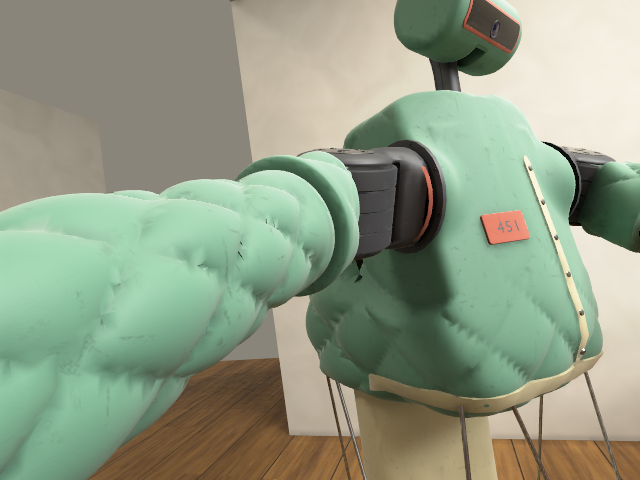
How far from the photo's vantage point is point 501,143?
54.2cm

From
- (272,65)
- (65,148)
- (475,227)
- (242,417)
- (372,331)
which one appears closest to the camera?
(475,227)

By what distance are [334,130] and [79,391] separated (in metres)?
2.408

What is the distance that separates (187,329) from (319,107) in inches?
96.40

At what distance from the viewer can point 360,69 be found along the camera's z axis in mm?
2342

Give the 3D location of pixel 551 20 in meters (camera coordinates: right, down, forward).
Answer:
(1.237, -1.172, 2.008)

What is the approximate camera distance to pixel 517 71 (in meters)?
2.061

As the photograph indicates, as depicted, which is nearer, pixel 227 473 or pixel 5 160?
pixel 227 473

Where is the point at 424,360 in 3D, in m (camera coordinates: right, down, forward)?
(0.135, 0.156, 0.487)

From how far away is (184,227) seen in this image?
0.554 ft

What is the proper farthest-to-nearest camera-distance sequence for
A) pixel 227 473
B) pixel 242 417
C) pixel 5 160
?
pixel 5 160 → pixel 242 417 → pixel 227 473

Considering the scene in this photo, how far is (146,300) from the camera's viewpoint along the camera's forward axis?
135mm

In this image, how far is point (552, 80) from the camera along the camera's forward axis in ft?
6.585

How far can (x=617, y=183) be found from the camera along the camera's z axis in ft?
1.902

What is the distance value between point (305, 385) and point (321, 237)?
236.9cm

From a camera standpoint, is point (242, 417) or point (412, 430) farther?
point (242, 417)

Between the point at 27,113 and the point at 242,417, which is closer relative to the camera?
the point at 242,417

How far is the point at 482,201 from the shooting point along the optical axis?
50.3cm

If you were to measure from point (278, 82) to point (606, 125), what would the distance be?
1.905 m

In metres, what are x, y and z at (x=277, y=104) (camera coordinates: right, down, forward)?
(-0.285, -0.910, 2.524)

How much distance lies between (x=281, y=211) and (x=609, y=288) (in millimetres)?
2270

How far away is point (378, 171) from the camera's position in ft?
1.367

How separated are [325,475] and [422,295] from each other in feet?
6.161
